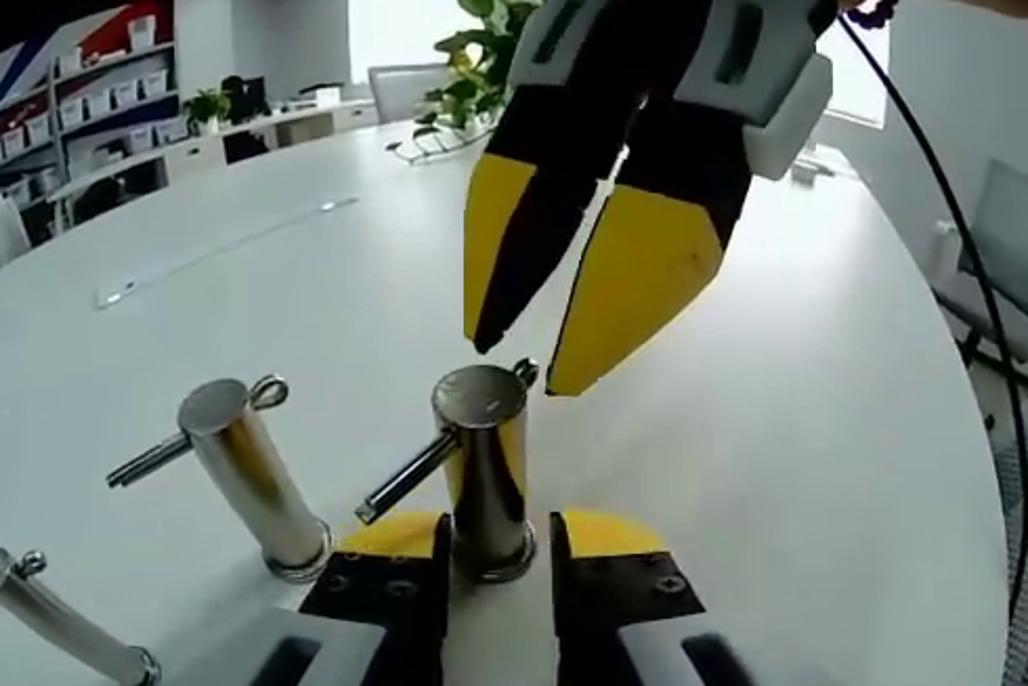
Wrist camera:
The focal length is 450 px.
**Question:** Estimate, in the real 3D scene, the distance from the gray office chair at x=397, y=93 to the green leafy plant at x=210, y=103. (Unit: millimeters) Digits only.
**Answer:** 2009

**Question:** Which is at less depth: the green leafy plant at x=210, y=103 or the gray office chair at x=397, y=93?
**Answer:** gray office chair

